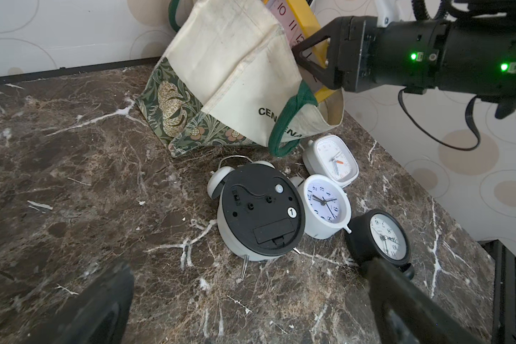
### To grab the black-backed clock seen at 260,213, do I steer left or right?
Right.

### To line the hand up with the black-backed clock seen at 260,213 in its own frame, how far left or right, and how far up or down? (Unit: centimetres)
Right: 1.2 cm, down: 13.1 cm.

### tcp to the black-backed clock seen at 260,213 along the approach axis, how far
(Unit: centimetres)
16.9 cm.

